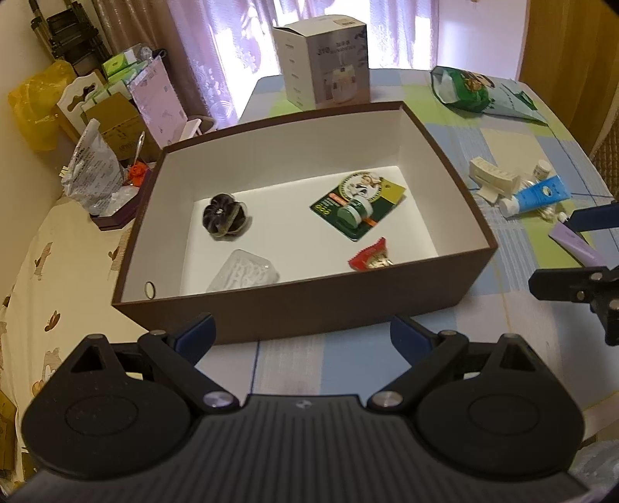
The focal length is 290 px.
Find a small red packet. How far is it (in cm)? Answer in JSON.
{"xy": [372, 257], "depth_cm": 32.0}
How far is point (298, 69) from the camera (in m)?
0.48
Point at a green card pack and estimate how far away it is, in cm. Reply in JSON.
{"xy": [368, 205], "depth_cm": 36.3}
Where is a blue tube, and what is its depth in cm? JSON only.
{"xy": [542, 194], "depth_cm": 32.0}
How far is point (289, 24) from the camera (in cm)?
42.7
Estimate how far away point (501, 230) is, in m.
0.34
